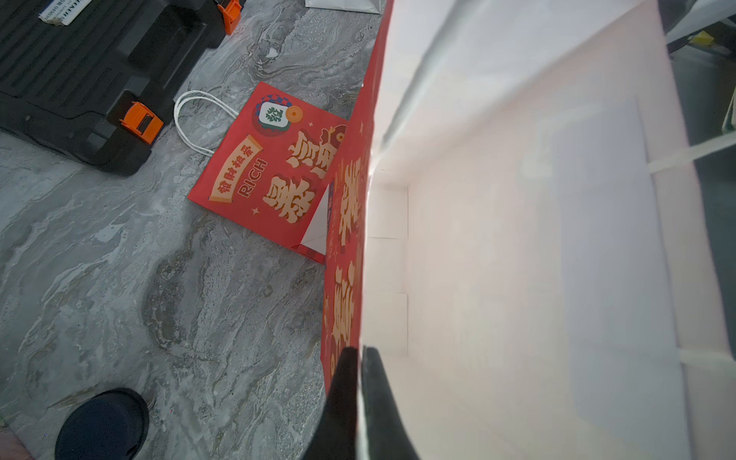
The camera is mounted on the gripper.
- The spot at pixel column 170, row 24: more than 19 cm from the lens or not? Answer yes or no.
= yes
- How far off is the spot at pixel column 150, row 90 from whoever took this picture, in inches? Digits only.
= 13.2
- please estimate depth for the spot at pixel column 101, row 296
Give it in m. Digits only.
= 0.330
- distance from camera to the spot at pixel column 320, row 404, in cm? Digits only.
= 32.3
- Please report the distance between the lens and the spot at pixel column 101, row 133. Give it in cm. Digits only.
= 30.8
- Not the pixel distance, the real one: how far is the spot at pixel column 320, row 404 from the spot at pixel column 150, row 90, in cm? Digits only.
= 43.8
